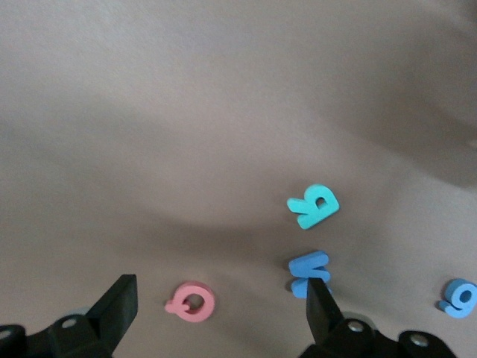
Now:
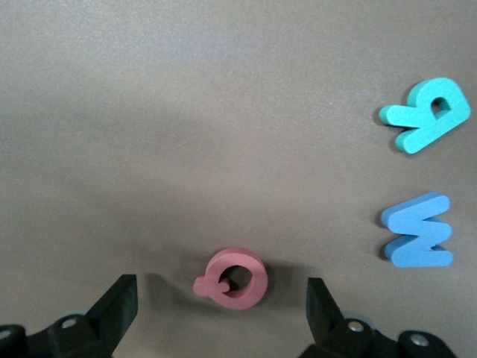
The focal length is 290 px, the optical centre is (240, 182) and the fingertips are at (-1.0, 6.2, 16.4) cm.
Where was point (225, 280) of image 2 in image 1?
[186, 303]
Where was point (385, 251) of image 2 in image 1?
[290, 287]
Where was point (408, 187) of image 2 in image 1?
[302, 248]
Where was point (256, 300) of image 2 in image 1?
[206, 316]
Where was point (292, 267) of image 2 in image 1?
[230, 295]
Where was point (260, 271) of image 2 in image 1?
[209, 297]
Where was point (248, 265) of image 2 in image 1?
[201, 293]
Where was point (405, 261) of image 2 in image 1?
[302, 294]
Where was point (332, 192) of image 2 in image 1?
[255, 248]
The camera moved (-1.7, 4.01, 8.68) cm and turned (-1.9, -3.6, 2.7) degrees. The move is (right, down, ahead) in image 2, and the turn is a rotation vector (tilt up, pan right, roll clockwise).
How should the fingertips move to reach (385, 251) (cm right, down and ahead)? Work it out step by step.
Same point in image 1: (290, 287)
Lens distortion: small
Corrected for the turn = (290, 287) rotated by (1.9, 3.6, -2.7) degrees = (313, 275)
Disparity in x = 313 - 385 = -72 px
Pixels from centre = 313 - 240 = 73 px
Depth = (focal length × move right - pixels from centre × move ahead) / disparity = (290 × (-1.7) - 73 × 8.68) / (-72) = (-493 - 633.64) / (-72) = -1126.64 / (-72) = 15.6 cm
Right of the camera = (x - centre x) × depth / focal length = (385 - 240) × 15.6 / 290 = 7.8 cm
Down from the camera = (y - centre y) × depth / focal length = (251 - 182) × 15.6 / 290 = 3.7 cm
Offset = (right, down, depth) - fingertips = (7.8, 3.7, 15.6) - (-1.0, 6.2, 16.4) = (8.8, -2.5, -0.8) cm
If I closed now, would that point be between the fingertips? no
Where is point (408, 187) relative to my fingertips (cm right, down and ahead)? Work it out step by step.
Same point in image 1: (302, 248)
Lens distortion: small
Corrected for the turn = (302, 248) rotated by (1.9, 3.6, -2.7) degrees = (324, 235)
Disparity in x = 324 - 408 = -84 px
Pixels from centre = 324 - 240 = 84 px
Depth = (focal length × move right - pixels from centre × move ahead) / disparity = (290 × (-1.7) - 84 × 8.68) / (-84) = (-493 - 729.12) / (-84) = -1222.12 / (-84) = 14.5 cm
Right of the camera = (x - centre x) × depth / focal length = (408 - 240) × 14.5 / 290 = 8.4 cm
Down from the camera = (y - centre y) × depth / focal length = (187 - 182) × 14.5 / 290 = 0.2 cm
Offset = (right, down, depth) - fingertips = (8.4, 0.2, 14.5) - (-1.0, 6.2, 16.4) = (9.4, -6.0, -1.9) cm
If I closed now, would that point be between the fingertips? no
